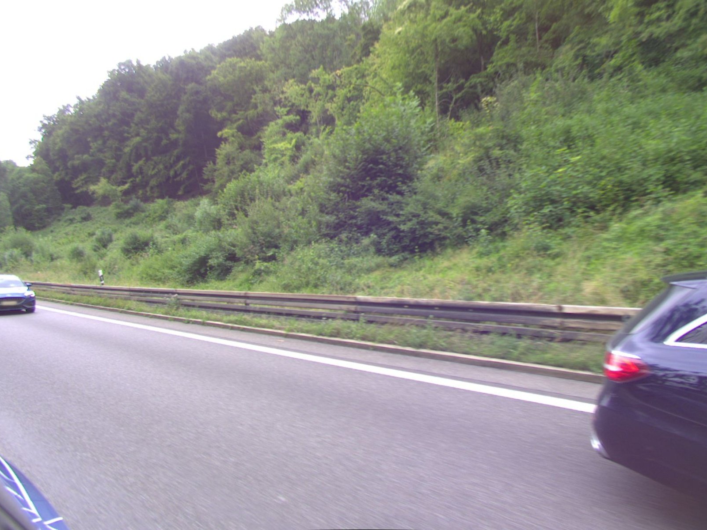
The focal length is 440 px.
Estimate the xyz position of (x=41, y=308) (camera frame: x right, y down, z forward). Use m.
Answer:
(-13.88, 1.85, 20.06)

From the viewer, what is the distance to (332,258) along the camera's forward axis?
537 inches

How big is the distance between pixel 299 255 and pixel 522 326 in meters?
9.81

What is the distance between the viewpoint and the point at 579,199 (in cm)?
1007

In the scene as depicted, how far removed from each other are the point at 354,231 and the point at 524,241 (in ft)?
21.8

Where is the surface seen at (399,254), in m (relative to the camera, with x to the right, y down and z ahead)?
(1.38, -0.31, 13.11)

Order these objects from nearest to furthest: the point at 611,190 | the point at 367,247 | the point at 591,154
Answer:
the point at 611,190, the point at 591,154, the point at 367,247

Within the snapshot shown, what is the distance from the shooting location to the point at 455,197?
12.9 m

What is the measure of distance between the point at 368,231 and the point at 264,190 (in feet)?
64.0

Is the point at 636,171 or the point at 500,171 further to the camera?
the point at 500,171

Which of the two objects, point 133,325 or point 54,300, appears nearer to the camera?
point 133,325

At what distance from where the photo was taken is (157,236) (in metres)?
73.6

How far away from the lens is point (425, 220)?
43.0 feet

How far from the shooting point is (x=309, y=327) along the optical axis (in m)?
9.43

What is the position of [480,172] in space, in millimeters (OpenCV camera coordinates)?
(4251, -3002, 14621)

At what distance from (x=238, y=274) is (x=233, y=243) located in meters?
1.43

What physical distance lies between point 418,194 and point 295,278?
459cm

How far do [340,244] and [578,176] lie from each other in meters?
7.93

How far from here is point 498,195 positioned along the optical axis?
11.6 meters

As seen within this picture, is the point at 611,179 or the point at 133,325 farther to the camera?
the point at 133,325

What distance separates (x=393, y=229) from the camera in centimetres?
1432

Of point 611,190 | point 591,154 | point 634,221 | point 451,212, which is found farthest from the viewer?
point 451,212

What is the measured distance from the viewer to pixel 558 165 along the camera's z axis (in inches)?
449
